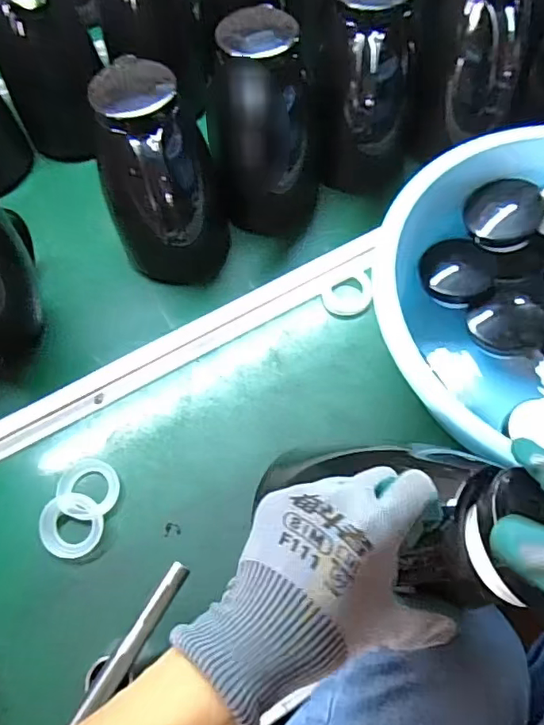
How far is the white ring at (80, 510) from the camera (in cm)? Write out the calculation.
Endpoints: (71, 492), (71, 560)
Physical size ≈ 6.4 cm
Size in the image = 560 − 492 = 68 px
Focal length ≈ 540 px
Depth = focal length × physical size ÷ size in the image = 540 × 6.4 ÷ 68 = 50.8 cm
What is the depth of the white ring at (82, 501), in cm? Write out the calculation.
Endpoints: (55, 490), (120, 490)
Physical size ≈ 6.3 cm
Size in the image = 120 − 55 = 65 px
Depth = focal length × physical size ÷ size in the image = 540 × 6.3 ÷ 65 = 52.3 cm
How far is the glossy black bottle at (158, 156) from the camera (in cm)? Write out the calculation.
Endpoints: (126, 55), (184, 285)
Physical size ≈ 25.6 cm
Size in the image = √((184 − 126)² + (285 − 55)²) = 237 px
Depth = focal length × physical size ÷ size in the image = 540 × 25.6 ÷ 237 = 58.3 cm
